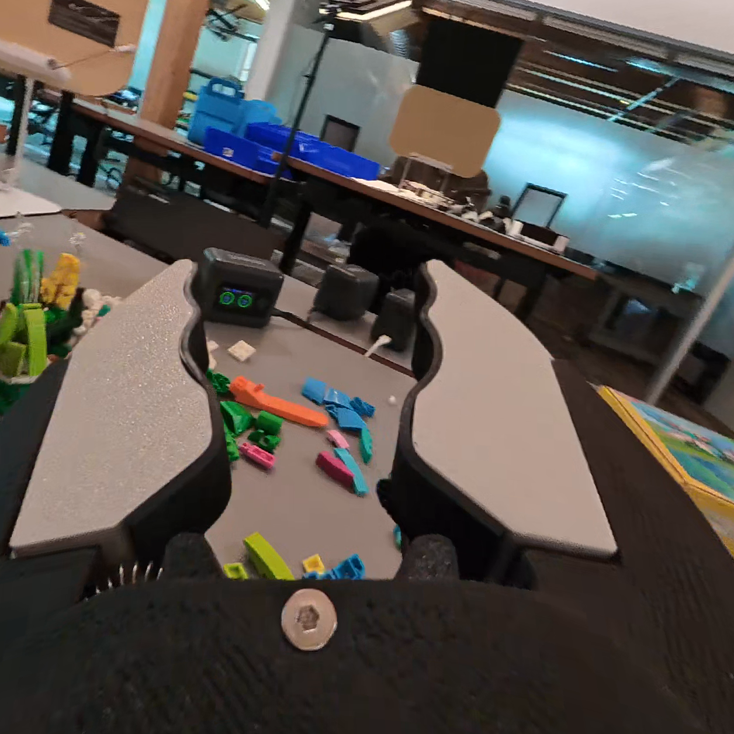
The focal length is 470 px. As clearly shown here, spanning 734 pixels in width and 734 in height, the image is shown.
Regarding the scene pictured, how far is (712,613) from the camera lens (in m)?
0.064

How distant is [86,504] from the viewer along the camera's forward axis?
65 millimetres

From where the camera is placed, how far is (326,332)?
0.522 meters

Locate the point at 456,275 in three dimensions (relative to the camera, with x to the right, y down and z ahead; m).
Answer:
(0.021, -0.024, 0.118)

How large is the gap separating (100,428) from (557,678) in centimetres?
6.8

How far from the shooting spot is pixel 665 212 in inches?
137.91

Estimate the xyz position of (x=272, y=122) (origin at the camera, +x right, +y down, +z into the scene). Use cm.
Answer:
(-48.6, -125.1, 218.6)

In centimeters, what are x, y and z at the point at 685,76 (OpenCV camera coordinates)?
(216.0, -201.8, 322.8)

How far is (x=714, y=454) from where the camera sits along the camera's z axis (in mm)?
431

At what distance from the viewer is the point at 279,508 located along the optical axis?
25.5 cm

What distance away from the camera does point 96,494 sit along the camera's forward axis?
0.066 metres

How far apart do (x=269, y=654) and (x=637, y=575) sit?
4.5 centimetres

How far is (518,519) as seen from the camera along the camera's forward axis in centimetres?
7.1

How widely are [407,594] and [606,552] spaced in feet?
0.093

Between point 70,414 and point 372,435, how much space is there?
0.960 feet

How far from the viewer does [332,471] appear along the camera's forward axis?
0.972 ft
